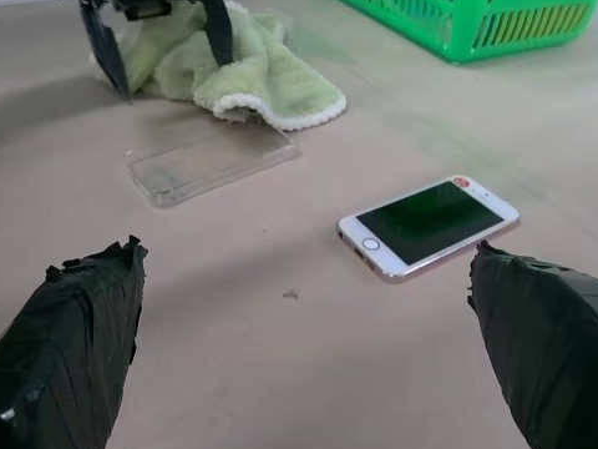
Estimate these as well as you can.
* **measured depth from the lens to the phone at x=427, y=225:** 0.305 metres.
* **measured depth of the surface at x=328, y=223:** 0.304 metres.
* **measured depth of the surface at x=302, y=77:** 0.446 metres.
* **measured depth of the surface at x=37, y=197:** 0.305 metres.
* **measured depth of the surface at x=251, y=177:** 0.335 metres.
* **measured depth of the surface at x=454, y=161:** 0.372 metres.
